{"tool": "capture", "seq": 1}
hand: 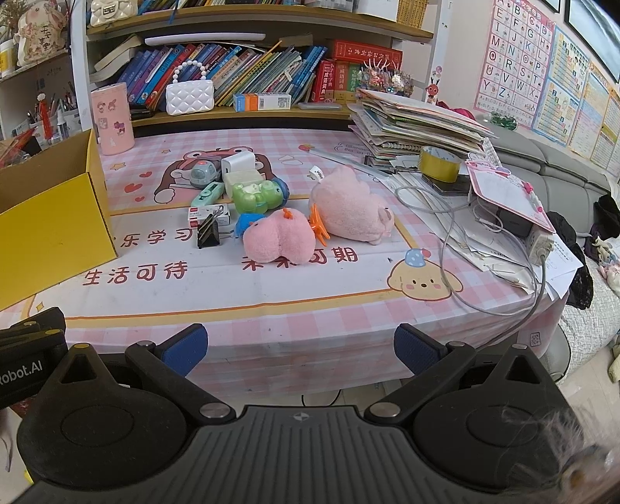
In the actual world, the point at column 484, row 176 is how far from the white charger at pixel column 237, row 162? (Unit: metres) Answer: Roughly 0.434 m.
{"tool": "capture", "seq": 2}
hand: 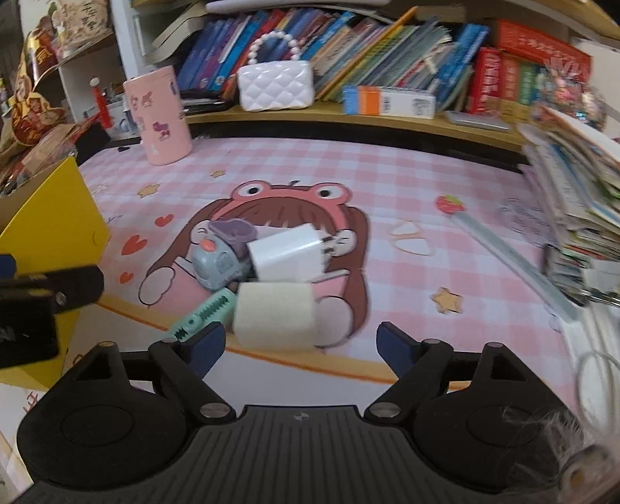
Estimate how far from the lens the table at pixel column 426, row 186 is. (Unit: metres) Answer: Roughly 0.328 m.
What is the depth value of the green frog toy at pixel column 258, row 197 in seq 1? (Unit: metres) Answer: Roughly 0.369 m.
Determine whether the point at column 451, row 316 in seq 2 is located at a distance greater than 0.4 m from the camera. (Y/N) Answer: N.
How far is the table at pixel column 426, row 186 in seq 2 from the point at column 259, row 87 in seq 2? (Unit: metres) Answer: Roughly 0.315 m.
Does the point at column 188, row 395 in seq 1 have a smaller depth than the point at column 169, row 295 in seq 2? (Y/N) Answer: Y.
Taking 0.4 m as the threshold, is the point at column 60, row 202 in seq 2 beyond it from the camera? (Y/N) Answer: N.
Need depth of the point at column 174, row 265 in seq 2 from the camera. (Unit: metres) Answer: Roughly 0.265 m.
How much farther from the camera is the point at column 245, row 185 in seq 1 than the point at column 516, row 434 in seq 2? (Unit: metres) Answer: 0.358 m.
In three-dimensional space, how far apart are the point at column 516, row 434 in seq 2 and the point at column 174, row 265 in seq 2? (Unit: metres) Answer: Roughly 0.283 m.
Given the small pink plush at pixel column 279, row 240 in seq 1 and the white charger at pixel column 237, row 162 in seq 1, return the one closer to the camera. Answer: The small pink plush.
